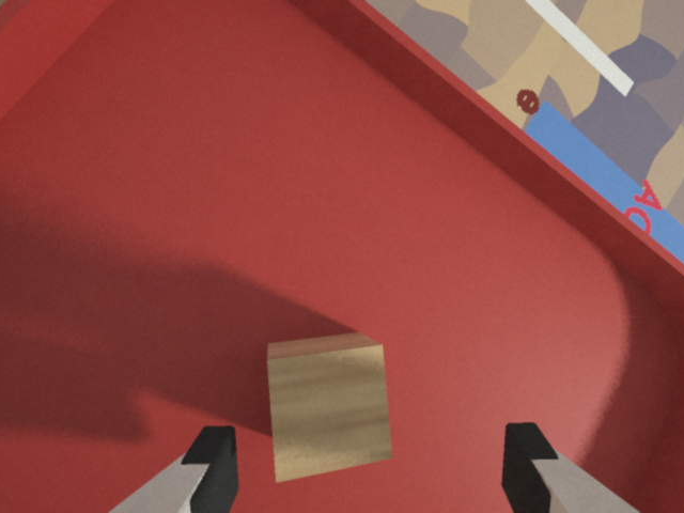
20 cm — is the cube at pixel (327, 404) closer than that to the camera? Yes
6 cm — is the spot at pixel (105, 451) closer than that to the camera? No
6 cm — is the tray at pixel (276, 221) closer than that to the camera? No
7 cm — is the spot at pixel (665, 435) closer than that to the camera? No
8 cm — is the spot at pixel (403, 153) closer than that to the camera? No
